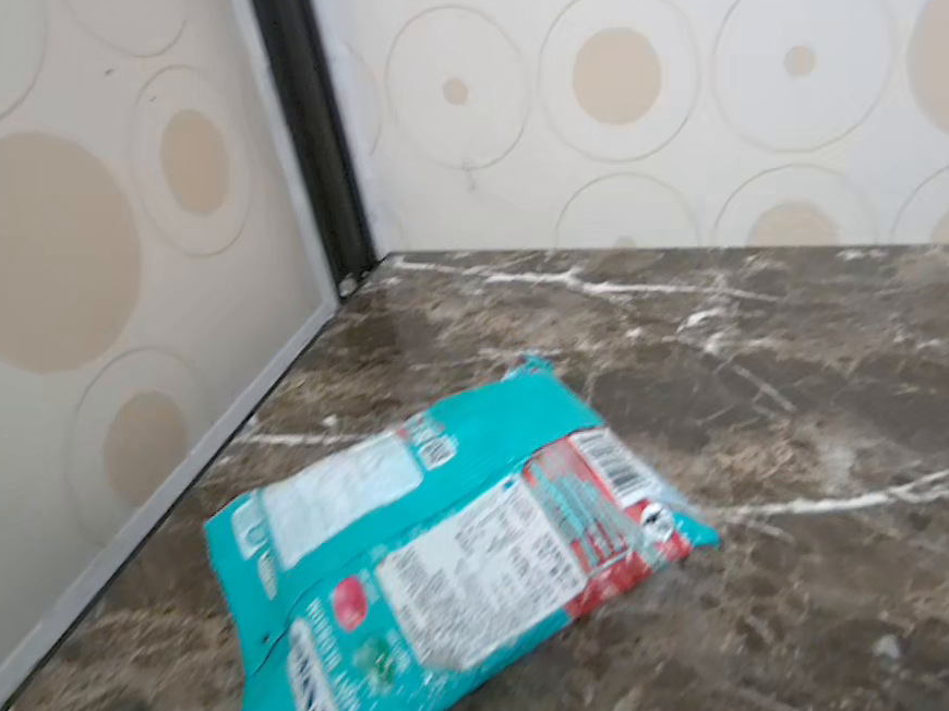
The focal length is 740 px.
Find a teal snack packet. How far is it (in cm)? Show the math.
Pixel: (447, 540)
Edges: (245, 674), (611, 433)
Apparent span = sqrt((611 - 245)**2 + (674 - 433)**2) = 438 px
True span ~ 15.2 cm
Distance from the camera = focal length * true span / apparent span = 740 * 15.2 / 438 = 25.7 cm
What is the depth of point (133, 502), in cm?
39.6
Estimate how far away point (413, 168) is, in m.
0.543
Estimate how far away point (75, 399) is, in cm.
36.3
